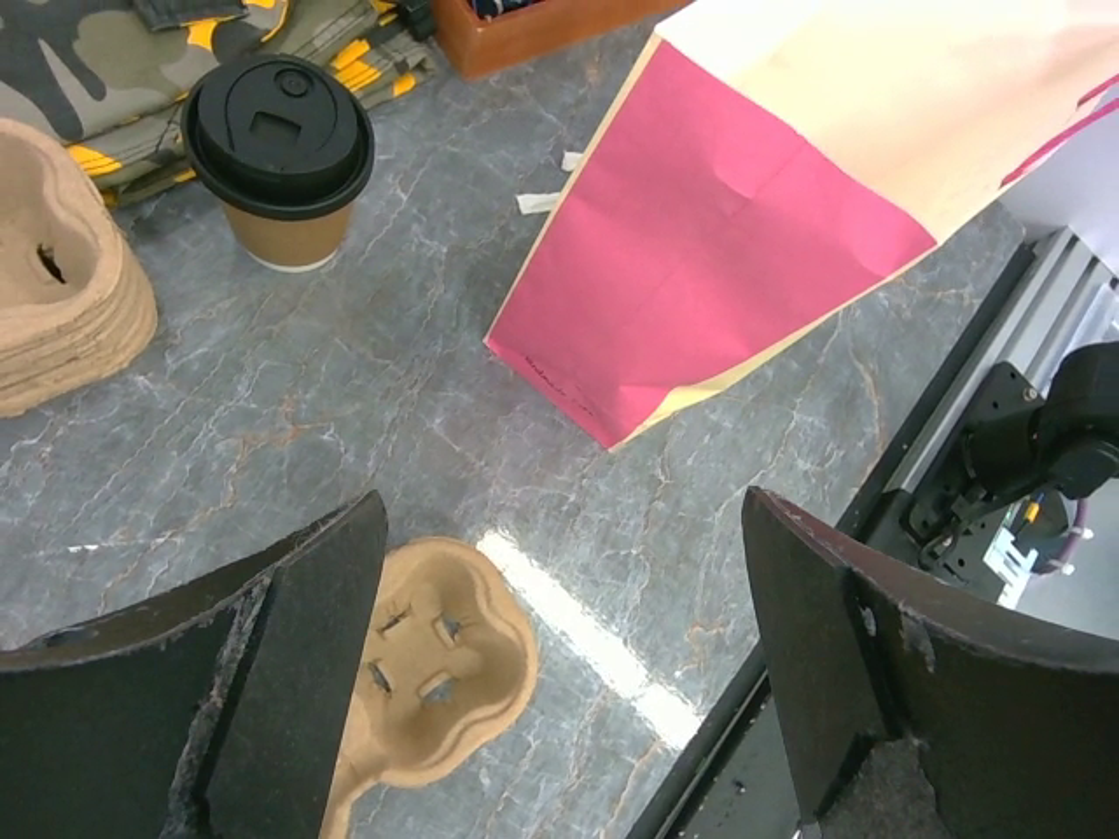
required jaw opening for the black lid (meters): 0.088
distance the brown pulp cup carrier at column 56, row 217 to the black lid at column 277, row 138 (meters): 0.099
